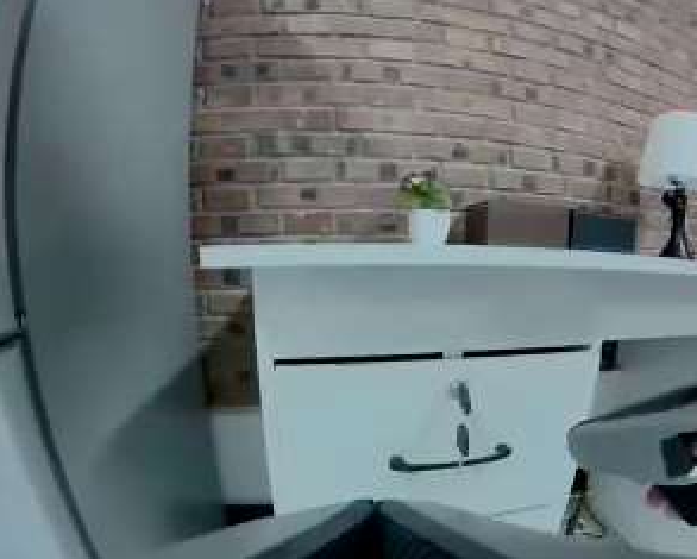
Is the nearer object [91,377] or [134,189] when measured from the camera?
[91,377]

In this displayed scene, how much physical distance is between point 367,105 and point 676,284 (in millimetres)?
696

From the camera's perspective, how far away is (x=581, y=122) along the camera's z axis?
2.732ft

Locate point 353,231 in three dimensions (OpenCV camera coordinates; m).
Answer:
(0.010, -0.107, 0.812)

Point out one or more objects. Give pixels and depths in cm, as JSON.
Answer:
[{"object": "dark curved handle", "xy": [431, 467], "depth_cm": 29.2}, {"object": "small plant", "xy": [429, 196], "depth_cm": 66.5}, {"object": "lamp", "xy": [679, 160], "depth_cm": 63.7}, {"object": "small key", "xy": [465, 405], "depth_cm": 28.7}]

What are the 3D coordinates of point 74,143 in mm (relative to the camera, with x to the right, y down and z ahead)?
(-282, -147, 325)

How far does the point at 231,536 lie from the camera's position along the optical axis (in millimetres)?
76

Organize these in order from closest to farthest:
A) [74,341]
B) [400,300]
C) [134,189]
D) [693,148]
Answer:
1. [400,300]
2. [74,341]
3. [134,189]
4. [693,148]

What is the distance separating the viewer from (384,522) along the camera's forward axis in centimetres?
8.9

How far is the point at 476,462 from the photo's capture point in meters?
0.29

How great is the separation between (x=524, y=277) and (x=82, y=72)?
1.591ft

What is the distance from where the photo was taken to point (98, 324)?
0.37 metres

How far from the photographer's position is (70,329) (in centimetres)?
31.5

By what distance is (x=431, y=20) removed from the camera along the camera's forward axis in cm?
78.1

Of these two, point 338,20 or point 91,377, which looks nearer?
point 91,377

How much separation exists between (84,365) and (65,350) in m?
0.04

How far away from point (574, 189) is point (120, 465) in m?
1.10

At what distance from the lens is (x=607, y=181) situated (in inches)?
33.59
